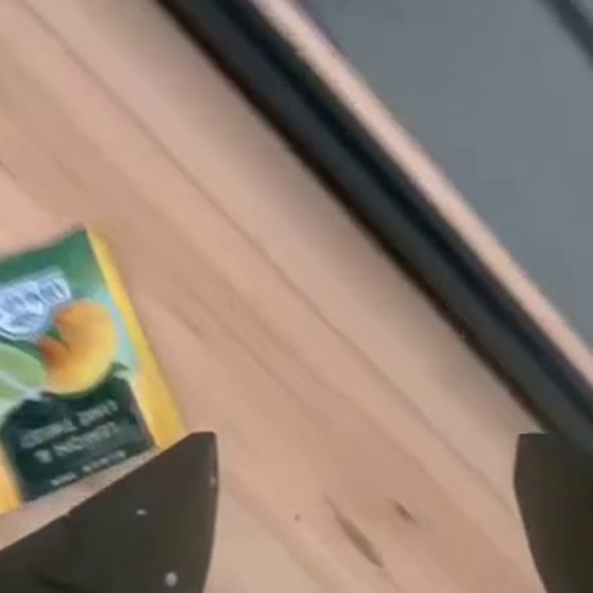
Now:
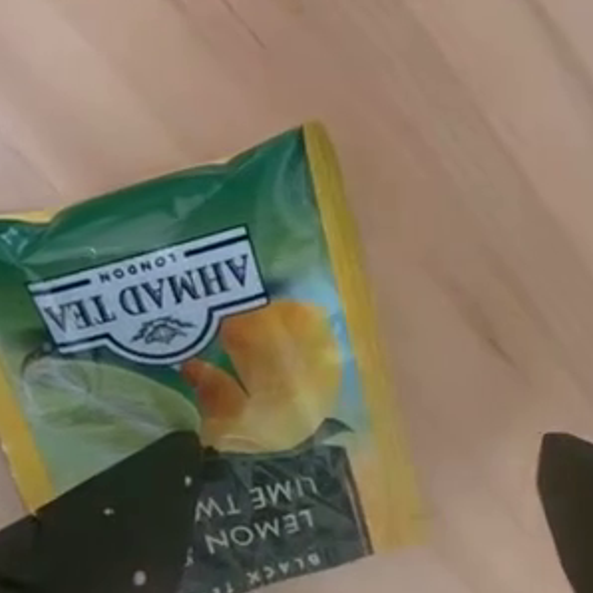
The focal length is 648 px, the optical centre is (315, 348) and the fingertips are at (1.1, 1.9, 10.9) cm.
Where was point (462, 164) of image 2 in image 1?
[159, 238]
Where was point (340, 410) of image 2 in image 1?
[120, 356]
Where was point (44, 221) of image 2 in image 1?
out of view
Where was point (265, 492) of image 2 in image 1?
[86, 413]
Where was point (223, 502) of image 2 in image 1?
[64, 423]
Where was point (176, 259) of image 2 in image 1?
[28, 284]
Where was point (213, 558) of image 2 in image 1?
[61, 458]
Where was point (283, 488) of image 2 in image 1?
[96, 409]
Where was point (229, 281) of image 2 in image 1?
[56, 293]
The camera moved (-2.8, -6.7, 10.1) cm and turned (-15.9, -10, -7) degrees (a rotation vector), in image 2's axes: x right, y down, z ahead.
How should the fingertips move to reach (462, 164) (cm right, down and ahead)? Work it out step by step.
Match in image 1: (159, 238)
Lens distortion: small
Without the rotation = (159, 238) rotated by (15.9, 10, 7) degrees = (293, 31)
Shift in x = 293 − 462 = -169 px
Pixels from centre = 293 − 315 = -22 px
Depth = (focal length × move right − pixels from centre × move ahead) / shift = (648 × (-2.8) − (-22) × 10.1) / (-169) = (-1814.4 − (-222.2)) / (-169) = -1592.2 / (-169) = 9.4 cm
Right of the camera = (x − centre x) × depth / focal length = (462 − 315) × 9.4 / 648 = 2.1 cm
Down from the camera = (y − centre y) × depth / focal length = (164 − 348) × 9.4 / 648 = -2.7 cm
Offset = (right, down, depth) − fingertips = (2.1, -2.7, 9.4) − (1.1, 1.9, 10.9) = (1.0, -4.6, -1.5) cm
Is that point where the fingertips would close? no
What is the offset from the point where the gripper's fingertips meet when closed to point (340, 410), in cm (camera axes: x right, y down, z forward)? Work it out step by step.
Match in image 1: (120, 356)
Lens distortion: small
Without the rotation = (120, 356) rotated by (15.9, 10, 7) degrees = (245, 158)
Shift in y = 158 − 410 = -252 px
Pixels from centre = 158 − 348 = -190 px
Depth = (focal length × move down − pixels from centre × move ahead) / shift = (648 × (-6.7) − (-190) × 10.1) / (-252) = (-4341.6 − (-1919)) / (-252) = -2422.6 / (-252) = 9.6 cm
Right of the camera = (x − centre x) × depth / focal length = (340 − 315) × 9.6 / 648 = 0.4 cm
Down from the camera = (y − centre y) × depth / focal length = (410 − 348) × 9.6 / 648 = 0.9 cm
Offset = (right, down, depth) − fingertips = (0.4, 0.9, 9.6) − (1.1, 1.9, 10.9) = (-0.7, -1.0, -1.3) cm
Is that point where the fingertips would close? maybe
